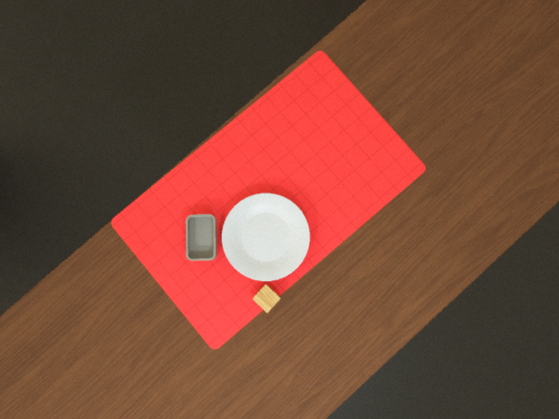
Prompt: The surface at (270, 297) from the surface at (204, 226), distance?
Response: 22.5 centimeters

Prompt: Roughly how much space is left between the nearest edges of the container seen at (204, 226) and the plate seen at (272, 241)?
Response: 1.5 centimeters

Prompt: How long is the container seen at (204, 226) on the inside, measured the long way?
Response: 9.7 centimeters

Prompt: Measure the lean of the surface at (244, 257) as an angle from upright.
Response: 67°

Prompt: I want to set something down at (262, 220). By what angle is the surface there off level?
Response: 0°

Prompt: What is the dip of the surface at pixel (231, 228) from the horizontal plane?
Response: 28°

